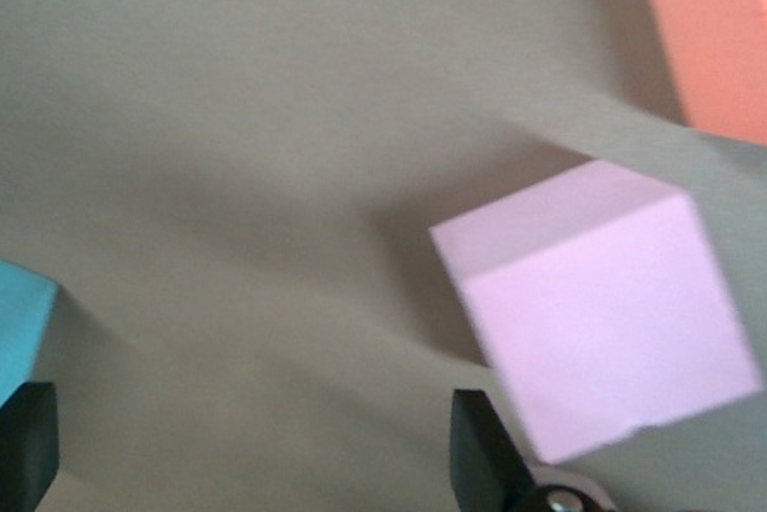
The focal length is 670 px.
1. Is the measured width of the purple block at (589, 281) above 9 cm? Write 1 for yes and 0 for no.
0
2. Horizontally speaking, does the purple block at (589, 281) need to move left or right to be in the middle of the image?
left
